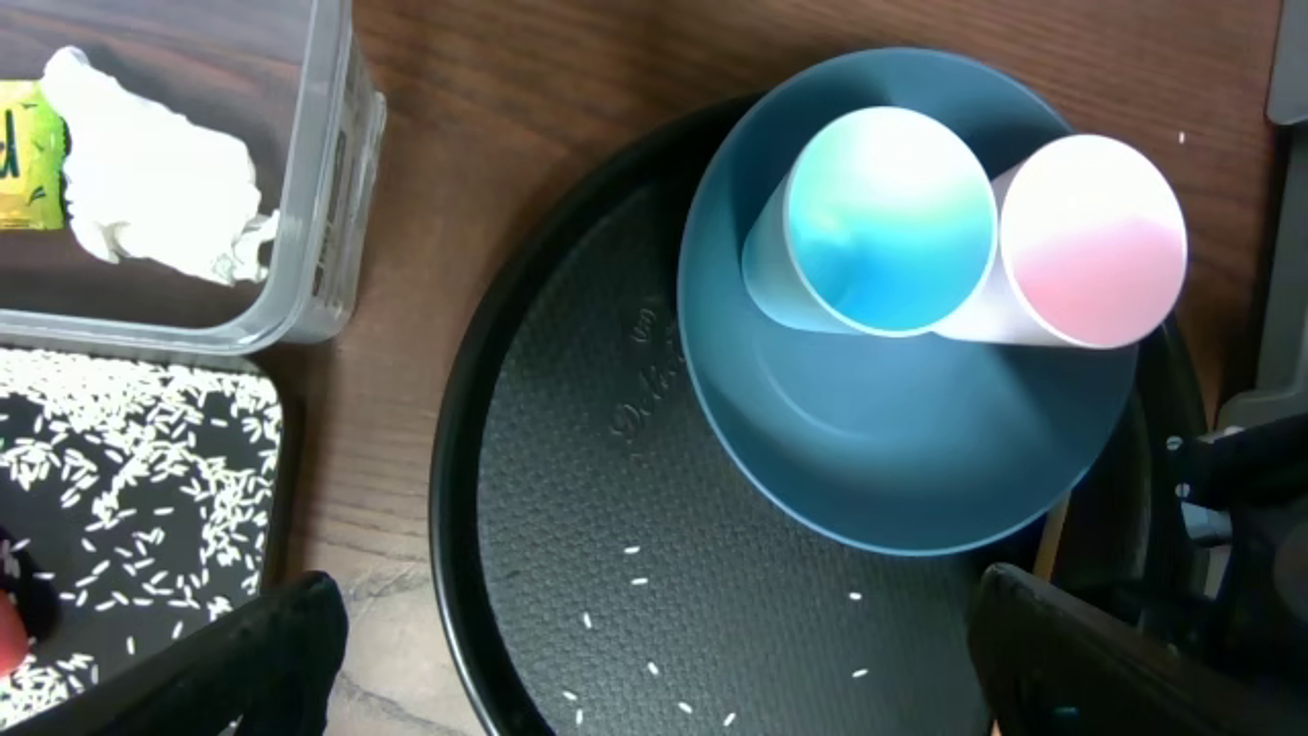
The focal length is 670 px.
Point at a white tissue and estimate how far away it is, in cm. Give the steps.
Position in the image: (160, 193)
Opposite edges: (104, 261), (185, 118)
Size in the image = √((185 − 104)² + (261 − 118)²) = 164 px
True size ≈ 6.0 cm
Depth = focal length × true size ÷ size in the image = 670 × 6.0 ÷ 164 = 24.5 cm
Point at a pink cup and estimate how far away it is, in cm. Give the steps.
Position in the image: (1078, 289)
Opposite edges: (1043, 344), (1123, 143)
Size in the image = √((1123 − 1043)² + (344 − 143)²) = 216 px
True size ≈ 7.7 cm
Depth = focal length × true size ÷ size in the image = 670 × 7.7 ÷ 216 = 23.9 cm
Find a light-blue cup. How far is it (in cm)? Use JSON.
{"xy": [873, 236], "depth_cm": 26.6}
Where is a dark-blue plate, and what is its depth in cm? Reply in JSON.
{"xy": [914, 440], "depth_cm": 30.4}
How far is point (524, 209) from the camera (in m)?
0.286
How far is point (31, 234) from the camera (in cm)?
25.1
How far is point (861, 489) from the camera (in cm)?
28.5
